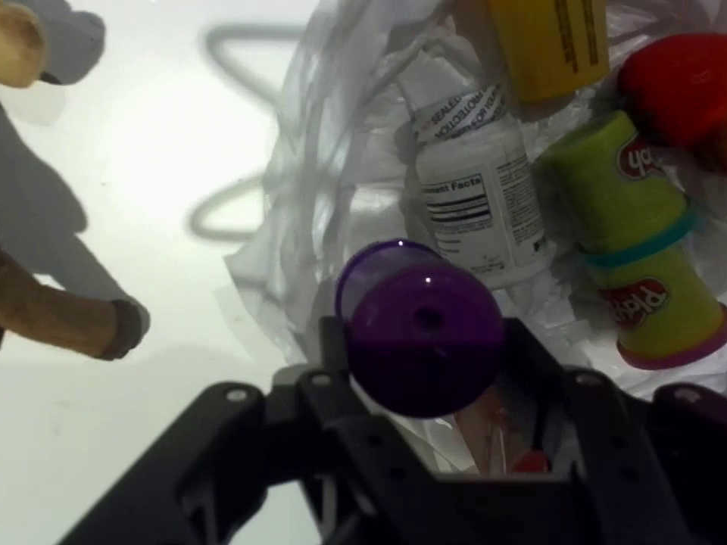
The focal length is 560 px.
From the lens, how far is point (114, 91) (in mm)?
253

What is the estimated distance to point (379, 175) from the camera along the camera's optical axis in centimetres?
26.5

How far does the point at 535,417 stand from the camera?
0.459 ft

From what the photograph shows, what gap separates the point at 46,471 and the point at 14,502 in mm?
30

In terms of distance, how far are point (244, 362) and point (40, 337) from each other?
0.102 metres

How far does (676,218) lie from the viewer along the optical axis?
245 millimetres

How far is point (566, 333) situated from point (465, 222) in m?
0.104

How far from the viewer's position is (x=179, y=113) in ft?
0.846

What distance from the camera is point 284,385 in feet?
0.426

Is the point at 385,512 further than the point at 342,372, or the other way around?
the point at 342,372

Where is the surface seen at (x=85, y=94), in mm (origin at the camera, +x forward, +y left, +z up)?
(252, 130, 84)

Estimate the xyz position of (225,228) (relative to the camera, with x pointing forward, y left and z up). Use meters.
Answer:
(0.276, 0.070, 0.022)

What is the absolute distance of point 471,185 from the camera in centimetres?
23.4

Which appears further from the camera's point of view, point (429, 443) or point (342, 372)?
point (429, 443)

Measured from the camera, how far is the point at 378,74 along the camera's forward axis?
9.88 inches

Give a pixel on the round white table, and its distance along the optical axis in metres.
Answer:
[23,424], 0.298 metres

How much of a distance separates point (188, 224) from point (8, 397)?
0.471ft

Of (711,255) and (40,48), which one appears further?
(711,255)
